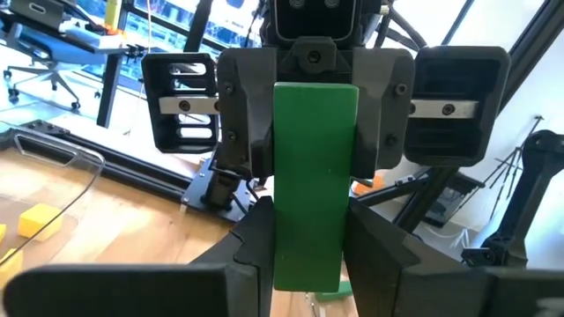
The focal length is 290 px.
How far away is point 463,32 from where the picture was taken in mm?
2929

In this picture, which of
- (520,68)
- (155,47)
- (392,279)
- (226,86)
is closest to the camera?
(392,279)

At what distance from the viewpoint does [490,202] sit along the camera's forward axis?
3336 mm

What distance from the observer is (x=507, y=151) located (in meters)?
3.187

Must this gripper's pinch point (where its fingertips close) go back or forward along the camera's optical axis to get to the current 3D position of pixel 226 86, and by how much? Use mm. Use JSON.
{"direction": "forward", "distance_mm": 37}

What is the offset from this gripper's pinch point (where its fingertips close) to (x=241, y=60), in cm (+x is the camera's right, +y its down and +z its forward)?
(-3.2, -7.0, 3.4)

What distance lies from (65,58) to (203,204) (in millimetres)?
2657

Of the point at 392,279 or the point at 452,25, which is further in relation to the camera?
the point at 452,25

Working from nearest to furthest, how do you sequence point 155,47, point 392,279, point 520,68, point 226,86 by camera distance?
1. point 392,279
2. point 226,86
3. point 520,68
4. point 155,47

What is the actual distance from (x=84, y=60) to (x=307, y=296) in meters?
2.892

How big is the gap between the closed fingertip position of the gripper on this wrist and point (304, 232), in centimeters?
1.1

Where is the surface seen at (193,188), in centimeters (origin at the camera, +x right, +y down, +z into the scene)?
(-18.2, 5.5, 56.7)

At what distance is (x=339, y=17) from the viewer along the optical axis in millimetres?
159

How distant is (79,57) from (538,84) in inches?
172.87

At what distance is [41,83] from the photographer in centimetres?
257.2

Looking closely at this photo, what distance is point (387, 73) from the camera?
0.450 feet

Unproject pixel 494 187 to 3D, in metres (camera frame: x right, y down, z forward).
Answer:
(2.462, 0.315, 3.301)

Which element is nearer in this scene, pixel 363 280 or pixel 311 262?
pixel 363 280

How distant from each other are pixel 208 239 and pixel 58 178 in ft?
0.903

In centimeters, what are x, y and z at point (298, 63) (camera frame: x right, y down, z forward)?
(0.7, -5.0, 14.6)

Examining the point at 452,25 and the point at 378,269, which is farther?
the point at 452,25

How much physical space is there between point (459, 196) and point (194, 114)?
3799 millimetres

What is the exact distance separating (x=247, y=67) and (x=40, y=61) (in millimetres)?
3071

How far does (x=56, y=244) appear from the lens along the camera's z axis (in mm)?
377

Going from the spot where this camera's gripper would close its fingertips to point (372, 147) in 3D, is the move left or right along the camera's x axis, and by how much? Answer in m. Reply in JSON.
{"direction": "right", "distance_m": 0.018}

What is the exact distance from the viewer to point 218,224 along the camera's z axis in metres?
0.544

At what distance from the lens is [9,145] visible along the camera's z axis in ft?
1.601
